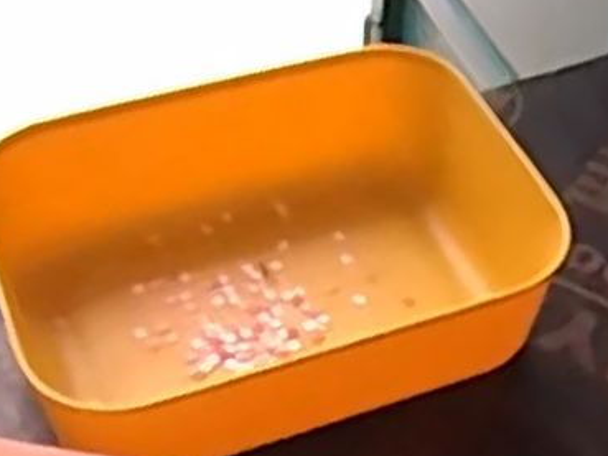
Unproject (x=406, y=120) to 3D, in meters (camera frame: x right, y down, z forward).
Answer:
(0.042, -0.044, 0.516)

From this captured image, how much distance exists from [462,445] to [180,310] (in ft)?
0.394

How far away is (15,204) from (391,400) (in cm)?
16.0

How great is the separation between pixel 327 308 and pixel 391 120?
8.4 cm

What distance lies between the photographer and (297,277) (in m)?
0.491

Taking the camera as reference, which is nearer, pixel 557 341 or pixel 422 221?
pixel 557 341

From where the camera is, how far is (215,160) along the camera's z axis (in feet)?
1.658

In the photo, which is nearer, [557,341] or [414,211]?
[557,341]

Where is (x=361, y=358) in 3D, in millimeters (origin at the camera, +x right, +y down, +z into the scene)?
(19, 42, 406)

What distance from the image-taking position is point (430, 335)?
0.411 metres

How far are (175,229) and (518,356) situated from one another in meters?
0.149

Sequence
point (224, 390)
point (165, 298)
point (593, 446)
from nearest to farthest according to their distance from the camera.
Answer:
point (224, 390)
point (593, 446)
point (165, 298)

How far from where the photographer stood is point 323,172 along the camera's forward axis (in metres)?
0.520

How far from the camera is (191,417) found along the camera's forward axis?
39.3 centimetres

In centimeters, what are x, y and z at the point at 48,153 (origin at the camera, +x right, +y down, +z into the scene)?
(-9.4, -2.8, 47.2)

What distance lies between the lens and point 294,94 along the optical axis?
0.502 m

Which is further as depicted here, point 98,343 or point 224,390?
point 98,343

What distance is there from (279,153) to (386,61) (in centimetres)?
5.7

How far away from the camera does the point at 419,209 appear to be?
524 millimetres

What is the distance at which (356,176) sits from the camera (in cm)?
52.2

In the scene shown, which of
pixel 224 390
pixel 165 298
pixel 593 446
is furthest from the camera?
pixel 165 298

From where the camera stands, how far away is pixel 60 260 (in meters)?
0.503

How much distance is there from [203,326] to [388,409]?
0.248ft
